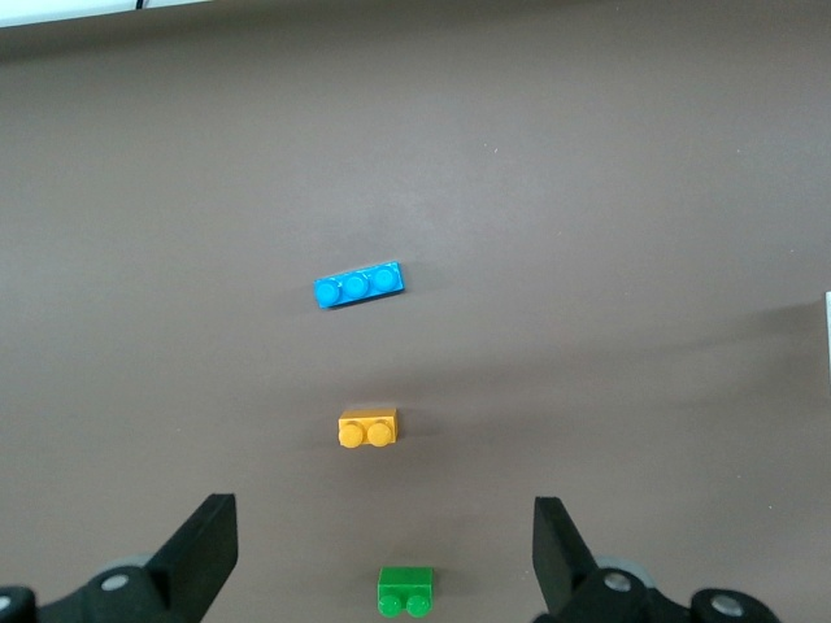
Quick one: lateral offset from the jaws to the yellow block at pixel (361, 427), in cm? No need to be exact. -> left by 5 cm
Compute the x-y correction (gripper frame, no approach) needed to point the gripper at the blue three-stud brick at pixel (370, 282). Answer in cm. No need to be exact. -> left by 4 cm, up by 7 cm
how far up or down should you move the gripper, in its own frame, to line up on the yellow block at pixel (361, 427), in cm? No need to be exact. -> down by 9 cm
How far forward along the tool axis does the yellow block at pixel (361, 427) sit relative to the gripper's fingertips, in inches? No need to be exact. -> 15 in
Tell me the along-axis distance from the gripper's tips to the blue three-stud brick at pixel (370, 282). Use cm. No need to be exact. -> 39 cm
